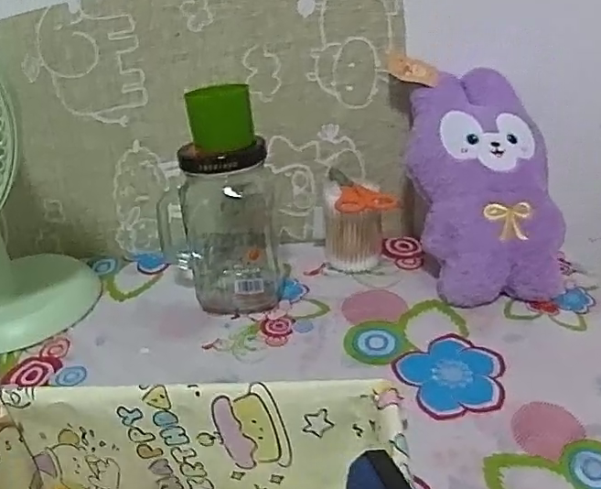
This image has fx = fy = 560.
The range from the camera to the flowered worktop located at (582, 415) is 13.4 inches.
Looking through the camera, the spot at pixel (10, 312) is about 18.3 inches away.
The estimated depth of the spot at pixel (255, 306) from the camera is 18.7 inches.
The range from the camera to the spot at pixel (450, 226) is 18.5 inches.
The distance from the camera to the spot at pixel (340, 14) comes out to 20.4 inches.
The depth offset of the spot at pixel (51, 267) relative to the spot at pixel (383, 472) is 17.1 inches.
The straight-line distance between the spot at pixel (450, 226) and the flowered worktop located at (582, 415) is 7.6 inches.
From the viewpoint of this photo, the spot at pixel (578, 169) is 23.0 inches away.
